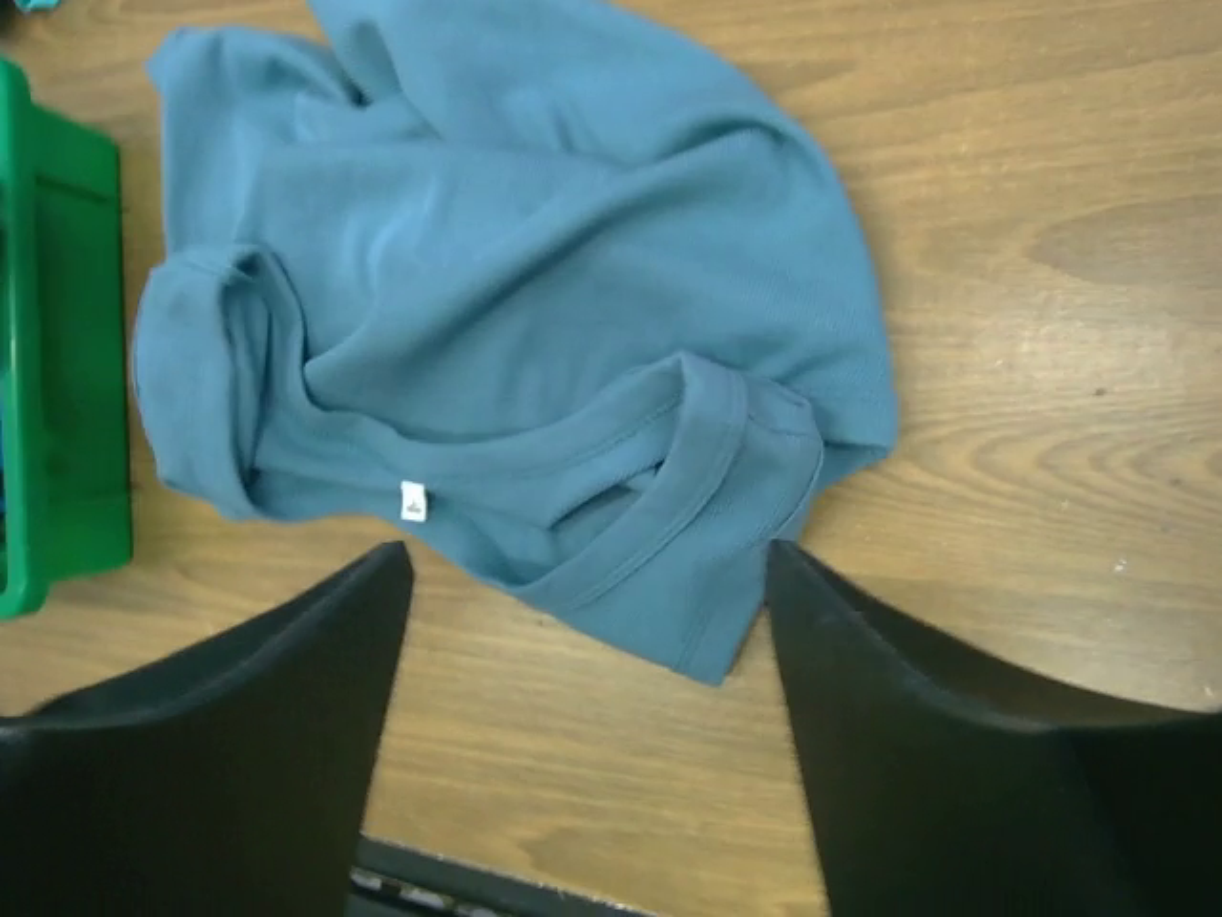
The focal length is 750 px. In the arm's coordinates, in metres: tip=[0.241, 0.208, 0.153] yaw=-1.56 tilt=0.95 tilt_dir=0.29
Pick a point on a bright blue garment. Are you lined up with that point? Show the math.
Bright blue garment: at (510, 287)
Where the gripper would land, going straight down: (713, 527)
Offset right in the picture ≈ -0.069 m
Offset up in the picture ≈ 0.085 m
Picture right, in the arm's axes = (cos(yaw), sin(yaw)) = (cos(-1.56), sin(-1.56)) = (0.011, -1.000)
Picture up, in the arm's axes = (-sin(yaw), cos(yaw)) = (1.000, 0.011)
Move = offset right × picture right + offset up × picture up = -0.069 × (0.011, -1.000) + 0.085 × (1.000, 0.011) = (0.084, 0.070) m
New position = tip + move = (0.241, 0.208) + (0.084, 0.070) = (0.325, 0.278) m
Distance to move = √(0.084² + 0.070²) = 0.109 m
Lined up (within 0.02 m)? 0.109 ≥ 0.02, so no
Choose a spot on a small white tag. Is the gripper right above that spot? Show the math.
Small white tag: at (413, 511)
Where the gripper would land, going straight down: (713, 527)
Offset right in the picture ≈ -0.129 m
Offset up in the picture ≈ 0.004 m
Picture right, in the arm's axes = (cos(yaw), sin(yaw)) = (cos(-1.56), sin(-1.56)) = (0.011, -1.000)
Picture up, in the arm's axes = (-sin(yaw), cos(yaw)) = (1.000, 0.011)
Move = offset right × picture right + offset up × picture up = -0.129 × (0.011, -1.000) + 0.004 × (1.000, 0.011) = (0.003, 0.129) m
New position = tip + move = (0.241, 0.208) + (0.003, 0.129) = (0.244, 0.337) m
Distance to move = √(0.003² + 0.129²) = 0.129 m
Lined up (within 0.02 m)? 0.129 ≥ 0.02, so no
